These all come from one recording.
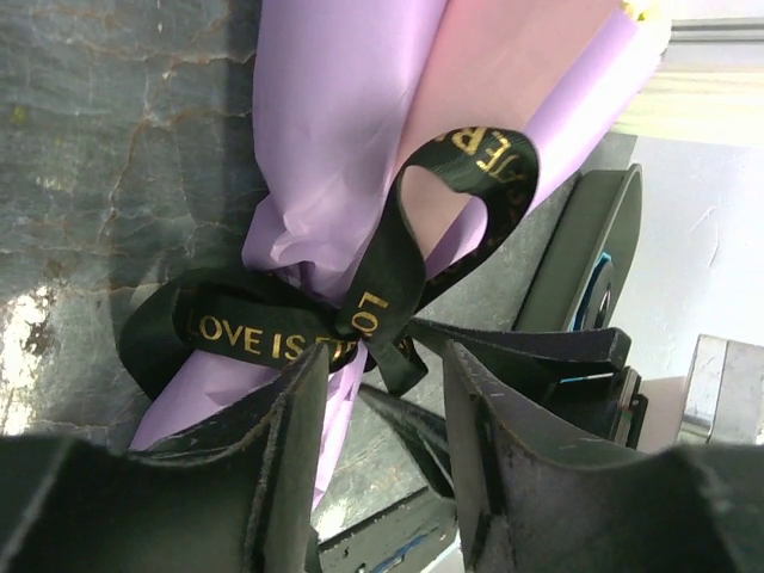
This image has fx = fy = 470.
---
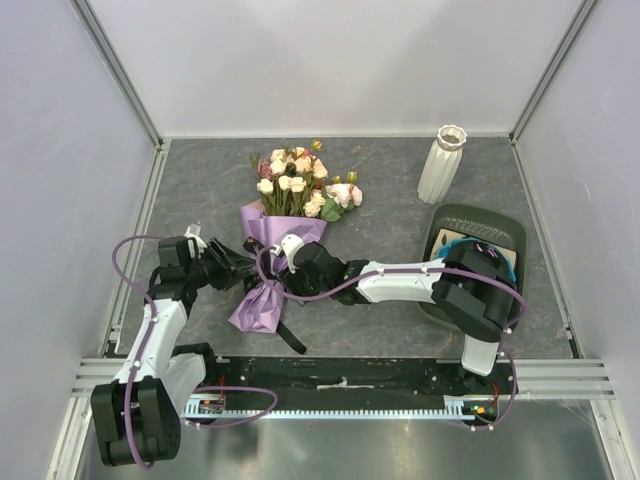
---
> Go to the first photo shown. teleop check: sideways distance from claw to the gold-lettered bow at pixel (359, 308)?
0.9 cm left
